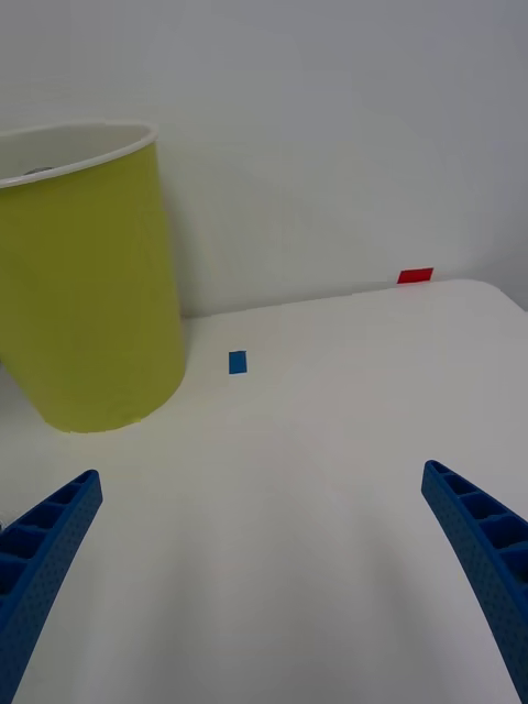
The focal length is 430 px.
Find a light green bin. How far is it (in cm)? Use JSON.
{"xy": [84, 275], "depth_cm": 29.9}
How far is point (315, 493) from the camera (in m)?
0.328
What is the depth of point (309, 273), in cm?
52.8
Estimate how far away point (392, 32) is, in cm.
37.8
